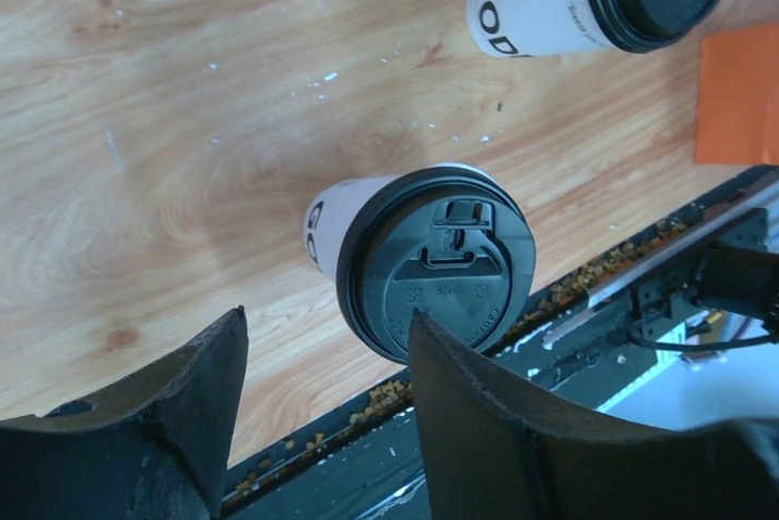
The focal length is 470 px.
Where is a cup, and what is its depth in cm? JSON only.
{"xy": [519, 27], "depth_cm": 27.3}
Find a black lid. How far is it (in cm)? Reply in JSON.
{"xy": [436, 254], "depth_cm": 19.0}
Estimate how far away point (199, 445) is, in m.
0.093
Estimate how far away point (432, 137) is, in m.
0.320
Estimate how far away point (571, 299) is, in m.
0.428
